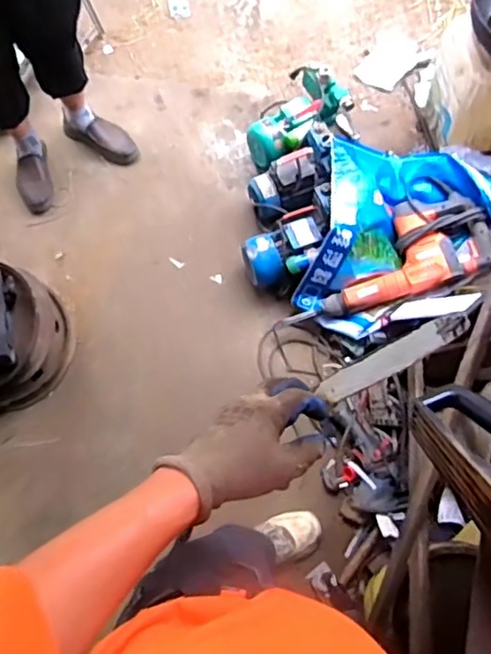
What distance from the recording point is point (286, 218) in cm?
160.3

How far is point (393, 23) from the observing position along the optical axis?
7.753 feet

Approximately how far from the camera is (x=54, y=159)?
5.979 ft

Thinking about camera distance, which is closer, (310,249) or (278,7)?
(310,249)

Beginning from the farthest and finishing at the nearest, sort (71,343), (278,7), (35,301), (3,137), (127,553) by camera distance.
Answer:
(278,7) → (3,137) → (71,343) → (35,301) → (127,553)

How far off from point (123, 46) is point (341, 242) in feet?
4.197

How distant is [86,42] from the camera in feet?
7.035

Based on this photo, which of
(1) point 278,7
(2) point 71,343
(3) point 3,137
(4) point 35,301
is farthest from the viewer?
(1) point 278,7

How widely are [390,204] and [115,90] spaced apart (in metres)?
0.959

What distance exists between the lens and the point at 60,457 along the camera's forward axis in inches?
61.42

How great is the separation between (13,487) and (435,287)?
118.6 centimetres

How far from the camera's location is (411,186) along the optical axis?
1609 millimetres

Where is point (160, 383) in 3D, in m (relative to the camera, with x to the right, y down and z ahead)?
(-0.225, 0.151, 1.597)

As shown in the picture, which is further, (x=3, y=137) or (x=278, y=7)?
(x=278, y=7)

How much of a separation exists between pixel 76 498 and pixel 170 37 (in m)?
1.692

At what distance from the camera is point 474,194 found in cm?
155.0

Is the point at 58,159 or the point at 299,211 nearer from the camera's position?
the point at 299,211

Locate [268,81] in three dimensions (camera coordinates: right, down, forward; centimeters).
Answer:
(8.0, -87.7, 216.6)

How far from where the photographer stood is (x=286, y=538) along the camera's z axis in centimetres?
139.1

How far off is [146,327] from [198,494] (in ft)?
3.904

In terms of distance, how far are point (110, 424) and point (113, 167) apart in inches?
31.43

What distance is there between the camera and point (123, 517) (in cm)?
45.6

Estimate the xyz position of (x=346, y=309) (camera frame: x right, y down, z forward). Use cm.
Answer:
(25.8, -4.4, 157.4)
